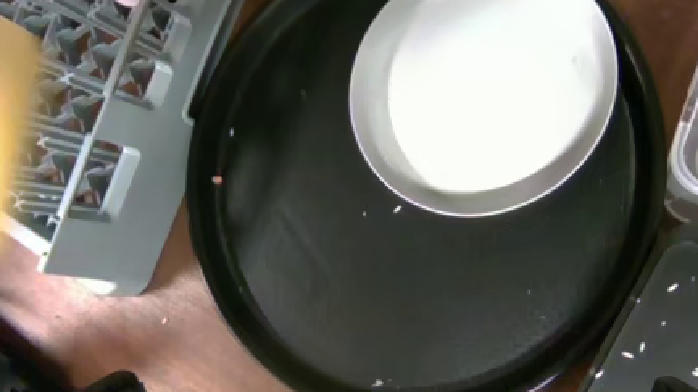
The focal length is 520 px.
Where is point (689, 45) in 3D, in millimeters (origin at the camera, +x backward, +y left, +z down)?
(-327, -224, -99)

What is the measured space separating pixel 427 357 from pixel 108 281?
27.0 centimetres

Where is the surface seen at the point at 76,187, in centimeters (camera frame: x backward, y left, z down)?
(-39.7, 19.7, -0.6)

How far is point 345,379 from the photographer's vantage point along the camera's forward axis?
0.394 metres

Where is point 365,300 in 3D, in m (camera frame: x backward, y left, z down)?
(-0.396, -0.013, 0.079)

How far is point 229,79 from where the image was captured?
18.08 inches

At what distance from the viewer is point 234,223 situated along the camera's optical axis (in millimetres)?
453

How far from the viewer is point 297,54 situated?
0.448m

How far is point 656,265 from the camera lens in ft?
1.038

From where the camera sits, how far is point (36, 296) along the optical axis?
1.774 ft

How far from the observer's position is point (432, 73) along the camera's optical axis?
394 mm

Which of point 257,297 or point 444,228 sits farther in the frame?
point 257,297

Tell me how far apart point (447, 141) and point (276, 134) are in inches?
5.80

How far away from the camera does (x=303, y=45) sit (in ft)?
1.464

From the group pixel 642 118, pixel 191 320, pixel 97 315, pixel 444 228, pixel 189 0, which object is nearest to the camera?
pixel 642 118

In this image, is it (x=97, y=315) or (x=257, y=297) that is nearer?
(x=257, y=297)

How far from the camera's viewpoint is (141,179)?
1.435 ft

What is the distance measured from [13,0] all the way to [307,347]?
0.492 metres

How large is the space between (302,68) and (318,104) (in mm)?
35

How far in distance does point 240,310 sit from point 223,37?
0.756 feet

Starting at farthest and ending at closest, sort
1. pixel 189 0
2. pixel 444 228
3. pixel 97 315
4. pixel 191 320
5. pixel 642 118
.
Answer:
pixel 97 315 > pixel 191 320 > pixel 189 0 > pixel 444 228 > pixel 642 118

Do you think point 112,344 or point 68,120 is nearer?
point 112,344

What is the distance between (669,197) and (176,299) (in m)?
0.396
